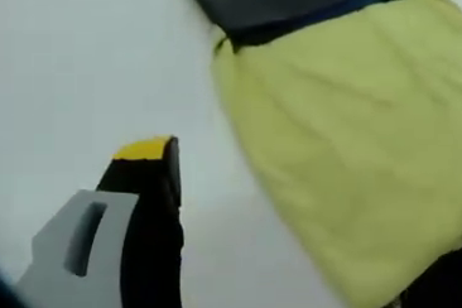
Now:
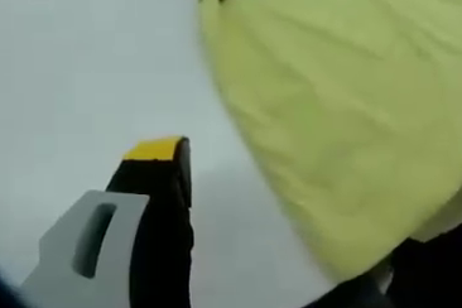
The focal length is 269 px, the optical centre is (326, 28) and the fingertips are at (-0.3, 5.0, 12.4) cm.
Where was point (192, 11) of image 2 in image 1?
[206, 66]
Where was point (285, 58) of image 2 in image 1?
[304, 117]
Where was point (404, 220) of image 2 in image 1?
[419, 259]
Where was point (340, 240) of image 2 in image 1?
[361, 281]
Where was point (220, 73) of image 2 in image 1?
[242, 135]
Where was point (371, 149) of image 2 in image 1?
[387, 200]
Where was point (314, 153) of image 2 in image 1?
[336, 208]
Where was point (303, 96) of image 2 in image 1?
[324, 155]
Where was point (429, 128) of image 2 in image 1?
[442, 173]
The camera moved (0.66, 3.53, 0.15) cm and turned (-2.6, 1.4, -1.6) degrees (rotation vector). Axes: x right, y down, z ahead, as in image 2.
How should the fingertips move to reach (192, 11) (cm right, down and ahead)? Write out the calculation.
Same point in image 1: (206, 66)
Lens distortion: too large to triangulate
Estimated depth ~ 21.8 cm
Right of the camera ~ -12.0 cm
Down from the camera ~ -1.5 cm
From the fingertips = (right, down, depth) - fingertips = (-12.0, -1.5, 21.8) - (-0.3, 5.0, 12.4) = (-11.7, -6.5, 9.4) cm
Is that point where the fingertips would close? no
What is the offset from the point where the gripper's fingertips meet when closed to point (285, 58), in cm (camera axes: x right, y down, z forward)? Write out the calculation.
Same point in image 1: (304, 117)
Lens distortion: small
With the camera's turn undone = (304, 117) rotated by (2.6, -1.4, 1.6) degrees = (295, 103)
Shift in y = 103 - 58 = 45 px
Pixels from centre = 103 - 28 = 75 px
Depth = (focal length * move down - pixels from centre * move ahead) / shift = (269 * 3.53 - 75 * 0.15) / 45 = (949.57 - 11.25) / 45 = 938.32 / 45 = 20.9 cm
Right of the camera = (x - centre x) * depth / focal length = (285 - 326) * 20.9 / 269 = -3.2 cm
Down from the camera = (y - centre y) * depth / focal length = (58 - 28) * 20.9 / 269 = 2.3 cm
From the fingertips = (right, down, depth) - fingertips = (-3.2, 2.3, 20.9) - (-0.3, 5.0, 12.4) = (-2.9, -2.7, 8.5) cm
Is that point where the fingertips would close? no
